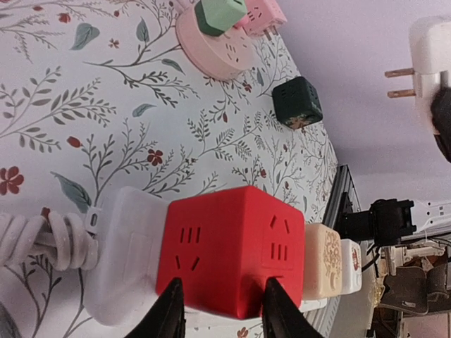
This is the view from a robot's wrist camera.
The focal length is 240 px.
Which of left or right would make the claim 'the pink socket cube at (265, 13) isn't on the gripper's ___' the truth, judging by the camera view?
Left

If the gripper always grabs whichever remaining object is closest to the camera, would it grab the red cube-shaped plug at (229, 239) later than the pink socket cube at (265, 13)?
No

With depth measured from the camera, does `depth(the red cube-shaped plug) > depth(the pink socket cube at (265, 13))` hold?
No

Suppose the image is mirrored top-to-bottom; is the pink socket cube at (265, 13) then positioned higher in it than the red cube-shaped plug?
No

